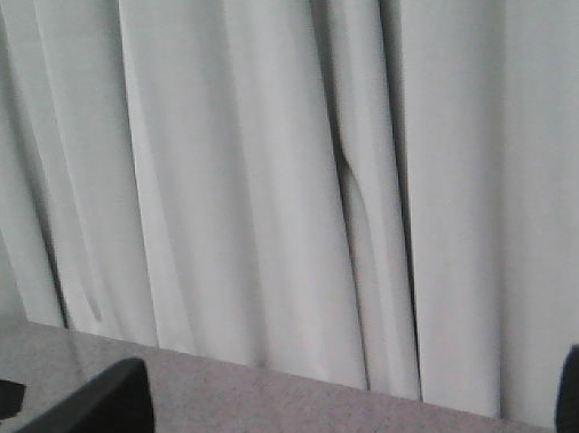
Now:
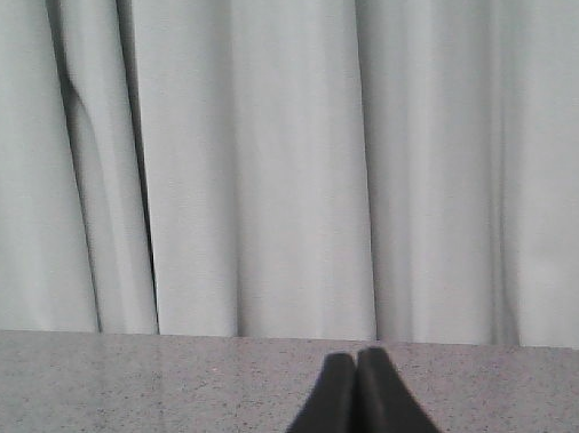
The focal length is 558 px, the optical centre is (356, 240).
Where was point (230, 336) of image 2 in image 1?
[493, 417]
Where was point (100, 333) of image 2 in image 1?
[368, 391]
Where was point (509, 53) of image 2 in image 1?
out of view
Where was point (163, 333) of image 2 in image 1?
[425, 401]
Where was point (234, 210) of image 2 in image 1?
[499, 288]
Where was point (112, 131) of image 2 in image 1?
[381, 212]
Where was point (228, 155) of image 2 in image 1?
[495, 233]
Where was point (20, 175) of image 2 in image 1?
[301, 246]
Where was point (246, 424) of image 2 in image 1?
out of view
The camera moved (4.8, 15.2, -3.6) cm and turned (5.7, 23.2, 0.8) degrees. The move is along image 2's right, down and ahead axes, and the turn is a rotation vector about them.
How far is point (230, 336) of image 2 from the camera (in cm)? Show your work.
In image 1: (493, 417)
Lens distortion: small
With the camera's turn undone = (493, 417) rotated by (-5.7, -23.2, -0.8) degrees = (267, 477)
Disparity in y = 477 − 336 = 141 px
Pixels from centre = 477 − 240 = 237 px
Depth = (focal length × move down − pixels from centre × move ahead) / disparity = (558 × 15.2 − 237 × (-3.6)) / 141 = (8481.6 − (-853.2)) / 141 = 9334.8 / 141 = 66.2 cm
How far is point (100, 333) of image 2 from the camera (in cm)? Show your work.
In image 1: (368, 391)
Lens distortion: small
With the camera's turn undone = (368, 391) rotated by (-5.7, -23.2, -0.8) degrees = (130, 469)
Disparity in y = 469 − 333 = 136 px
Pixels from centre = 469 − 240 = 229 px
Depth = (focal length × move down − pixels from centre × move ahead) / disparity = (558 × 15.2 − 229 × (-3.6)) / 136 = (8481.6 − (-824.4)) / 136 = 9306 / 136 = 68.4 cm
